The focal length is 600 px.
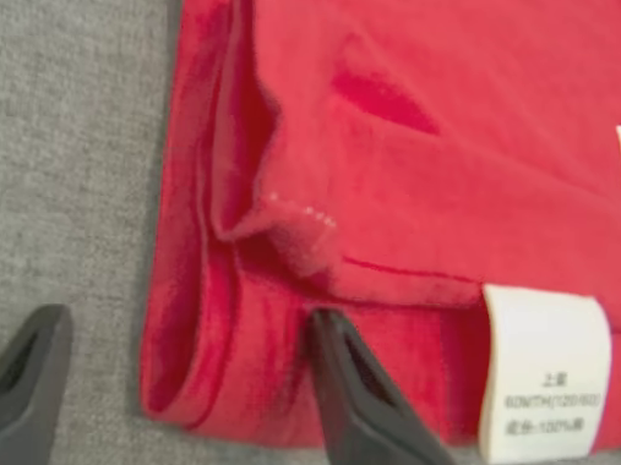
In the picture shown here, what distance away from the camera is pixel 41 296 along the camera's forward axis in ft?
0.278

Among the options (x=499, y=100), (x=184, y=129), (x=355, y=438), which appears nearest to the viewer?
(x=355, y=438)

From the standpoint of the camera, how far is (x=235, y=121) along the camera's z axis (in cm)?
10.2

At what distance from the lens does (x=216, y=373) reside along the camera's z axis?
0.094 meters

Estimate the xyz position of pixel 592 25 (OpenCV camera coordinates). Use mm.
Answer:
(86, -64, 217)

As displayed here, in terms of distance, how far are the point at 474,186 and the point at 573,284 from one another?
0.102 ft

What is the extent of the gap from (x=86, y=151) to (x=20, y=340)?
0.034m

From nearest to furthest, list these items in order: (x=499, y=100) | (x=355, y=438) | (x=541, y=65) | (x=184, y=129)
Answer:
(x=355, y=438) → (x=184, y=129) → (x=499, y=100) → (x=541, y=65)

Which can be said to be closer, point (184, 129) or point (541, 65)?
point (184, 129)

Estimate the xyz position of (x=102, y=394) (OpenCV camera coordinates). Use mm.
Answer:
(-32, 25, 87)

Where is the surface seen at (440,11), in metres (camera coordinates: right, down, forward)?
(0.031, -0.055, 0.168)

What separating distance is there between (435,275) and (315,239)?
0.102ft

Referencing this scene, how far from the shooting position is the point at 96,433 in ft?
0.278

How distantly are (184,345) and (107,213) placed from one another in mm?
26

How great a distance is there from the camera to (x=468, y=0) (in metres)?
0.178

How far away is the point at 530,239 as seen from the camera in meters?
0.136

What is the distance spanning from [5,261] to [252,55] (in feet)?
0.173

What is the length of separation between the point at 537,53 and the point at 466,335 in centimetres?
10.0

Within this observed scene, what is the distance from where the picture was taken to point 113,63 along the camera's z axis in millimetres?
103

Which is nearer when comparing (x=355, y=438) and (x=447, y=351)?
(x=355, y=438)

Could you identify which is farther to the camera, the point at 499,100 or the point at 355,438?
the point at 499,100

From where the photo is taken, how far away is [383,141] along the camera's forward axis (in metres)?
0.120

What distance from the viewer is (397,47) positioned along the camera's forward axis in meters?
0.150
